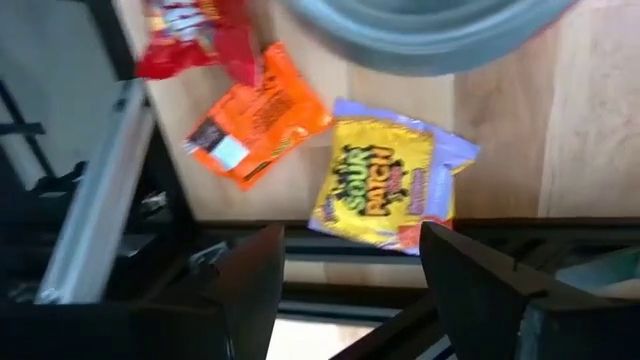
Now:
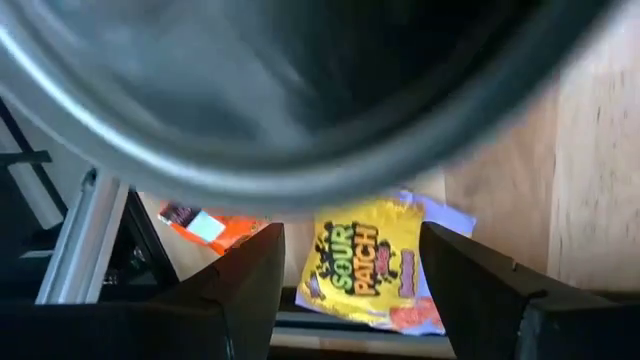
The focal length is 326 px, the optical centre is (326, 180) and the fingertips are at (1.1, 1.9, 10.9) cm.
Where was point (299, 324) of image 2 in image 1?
[309, 250]
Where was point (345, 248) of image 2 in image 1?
[361, 169]
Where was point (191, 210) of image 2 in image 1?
[219, 132]
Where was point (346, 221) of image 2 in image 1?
[363, 144]
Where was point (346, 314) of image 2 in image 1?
[356, 235]
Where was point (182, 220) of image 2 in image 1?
[209, 143]
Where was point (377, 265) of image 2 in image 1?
[390, 184]
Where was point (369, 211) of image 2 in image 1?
[384, 135]
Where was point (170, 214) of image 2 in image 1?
[198, 138]
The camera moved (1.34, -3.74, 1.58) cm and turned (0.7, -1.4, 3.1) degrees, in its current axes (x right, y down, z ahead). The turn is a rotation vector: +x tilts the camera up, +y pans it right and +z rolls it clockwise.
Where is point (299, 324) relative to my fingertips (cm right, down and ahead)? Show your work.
Match in image 1: (309, 250)
Lens distortion: small
Without the rotation = (309, 250) rotated by (-0.7, 1.4, -3.1) degrees = (321, 255)
Shift in y = 255 − 324 = -69 px
Pixels from centre = 255 − 180 = 75 px
Depth = (focal length × move down − pixels from centre × move ahead) ÷ shift = (326 × (-3.74) − 75 × 1.58) ÷ (-69) = (-1219.24 − 118.5) ÷ (-69) = -1337.74 ÷ (-69) = 19.4 cm
Right of the camera = (x − centre x) × depth ÷ focal length = (299 − 326) × 19.4 ÷ 326 = -1.6 cm
Down from the camera = (y − centre y) × depth ÷ focal length = (324 − 180) × 19.4 ÷ 326 = 8.6 cm
Offset = (right, down, depth) − fingertips = (-1.6, 8.6, 19.4) − (1.1, 1.9, 10.9) = (-2.7, 6.7, 8.5) cm
Would closing now pinch that exact spot? no
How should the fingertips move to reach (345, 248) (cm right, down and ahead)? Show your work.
Match in image 1: (361, 169)
Lens distortion: small
Without the rotation = (361, 169) rotated by (-0.7, 1.4, -3.1) degrees = (369, 171)
Shift in y = 171 − 248 = -77 px
Pixels from centre = 171 − 180 = -9 px
Depth = (focal length × move down − pixels from centre × move ahead) ÷ shift = (326 × (-3.74) − (-9) × 1.58) ÷ (-77) = (-1219.24 − (-14.22)) ÷ (-77) = -1205.02 ÷ (-77) = 15.6 cm
Right of the camera = (x − centre x) × depth ÷ focal length = (345 − 326) × 15.6 ÷ 326 = 0.9 cm
Down from the camera = (y − centre y) × depth ÷ focal length = (248 − 180) × 15.6 ÷ 326 = 3.3 cm
Offset = (right, down, depth) − fingertips = (0.9, 3.3, 15.6) − (1.1, 1.9, 10.9) = (-0.2, 1.4, 4.7) cm
Would closing now pinch that exact spot? no
